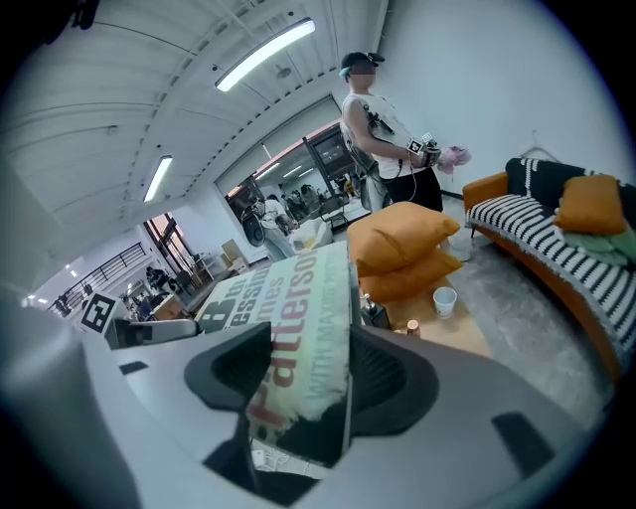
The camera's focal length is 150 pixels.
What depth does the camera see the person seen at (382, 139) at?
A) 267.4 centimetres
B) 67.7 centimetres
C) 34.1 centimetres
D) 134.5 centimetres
B) 67.7 centimetres
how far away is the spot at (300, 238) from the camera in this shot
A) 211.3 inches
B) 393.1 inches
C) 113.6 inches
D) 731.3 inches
C) 113.6 inches
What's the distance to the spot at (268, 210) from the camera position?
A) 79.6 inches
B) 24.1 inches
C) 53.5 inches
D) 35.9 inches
A) 79.6 inches
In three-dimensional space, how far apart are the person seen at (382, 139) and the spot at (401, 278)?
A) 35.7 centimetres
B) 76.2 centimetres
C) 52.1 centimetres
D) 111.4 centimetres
B) 76.2 centimetres
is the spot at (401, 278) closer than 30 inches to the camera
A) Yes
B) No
A) Yes
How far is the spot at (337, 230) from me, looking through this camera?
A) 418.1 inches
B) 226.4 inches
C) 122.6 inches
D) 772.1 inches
C) 122.6 inches
